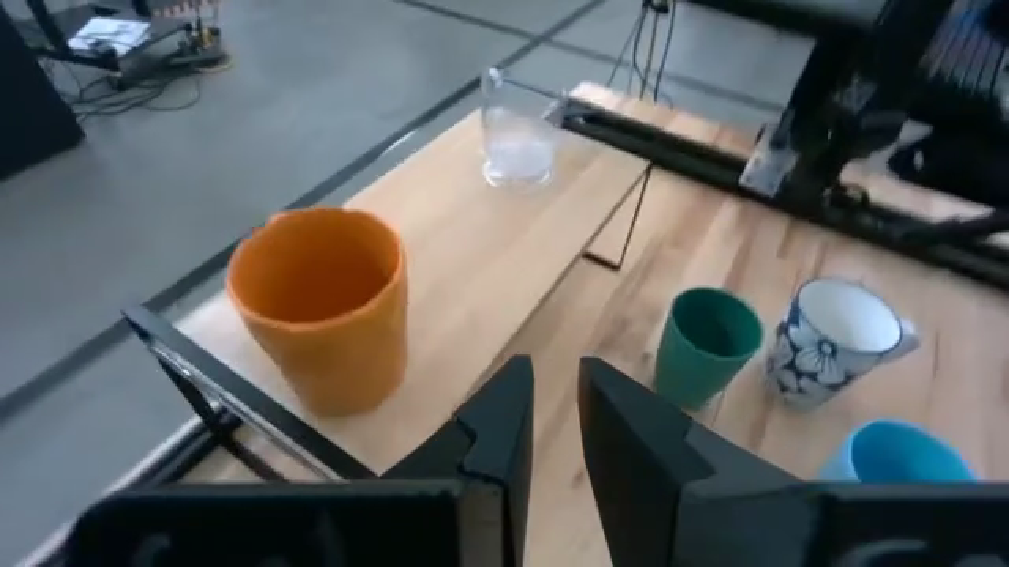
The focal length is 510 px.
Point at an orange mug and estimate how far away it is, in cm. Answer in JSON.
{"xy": [317, 270], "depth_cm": 30.5}
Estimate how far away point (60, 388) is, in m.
1.386
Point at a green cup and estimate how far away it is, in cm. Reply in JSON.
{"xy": [713, 333], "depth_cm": 47.5}
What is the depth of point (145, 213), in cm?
193.0
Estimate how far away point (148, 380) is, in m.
1.418
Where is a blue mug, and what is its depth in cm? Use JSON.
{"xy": [842, 333], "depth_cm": 43.6}
